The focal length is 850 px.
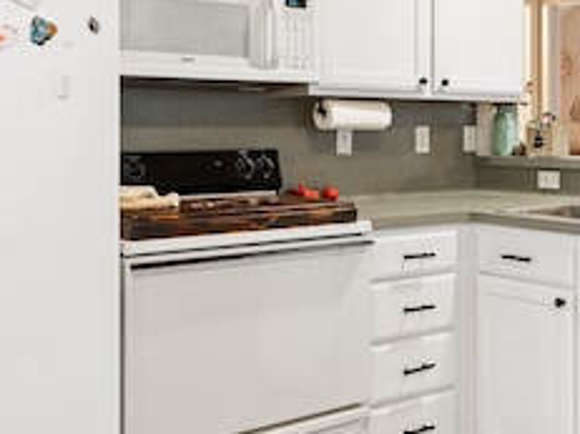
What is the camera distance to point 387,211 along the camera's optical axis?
3.01 metres

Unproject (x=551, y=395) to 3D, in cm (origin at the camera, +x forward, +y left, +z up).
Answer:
(267, -84, -57)

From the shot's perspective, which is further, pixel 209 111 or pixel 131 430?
pixel 209 111

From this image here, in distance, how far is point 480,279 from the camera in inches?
115

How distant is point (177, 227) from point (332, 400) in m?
0.73

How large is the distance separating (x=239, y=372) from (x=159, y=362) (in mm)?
236

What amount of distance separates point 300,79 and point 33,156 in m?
1.10

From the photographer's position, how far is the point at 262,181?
318cm

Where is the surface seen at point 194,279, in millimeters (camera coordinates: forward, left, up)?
(2399, 240, -162)

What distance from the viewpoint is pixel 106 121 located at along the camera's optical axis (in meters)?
2.19

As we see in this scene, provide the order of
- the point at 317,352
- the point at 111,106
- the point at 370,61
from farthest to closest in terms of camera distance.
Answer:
1. the point at 370,61
2. the point at 317,352
3. the point at 111,106

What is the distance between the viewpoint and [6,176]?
208cm

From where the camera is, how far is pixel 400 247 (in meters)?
2.84

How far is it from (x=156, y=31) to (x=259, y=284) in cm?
86

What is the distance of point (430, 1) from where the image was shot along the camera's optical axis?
3.20 m

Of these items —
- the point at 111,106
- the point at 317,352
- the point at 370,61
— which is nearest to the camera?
the point at 111,106

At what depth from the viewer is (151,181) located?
2.95 meters

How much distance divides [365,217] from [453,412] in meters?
0.78

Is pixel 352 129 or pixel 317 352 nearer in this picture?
pixel 317 352

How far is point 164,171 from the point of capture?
2.97 m

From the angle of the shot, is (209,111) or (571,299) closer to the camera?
(571,299)

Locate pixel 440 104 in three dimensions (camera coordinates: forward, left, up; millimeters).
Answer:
(3696, -672, 502)

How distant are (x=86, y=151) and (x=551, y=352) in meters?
1.52
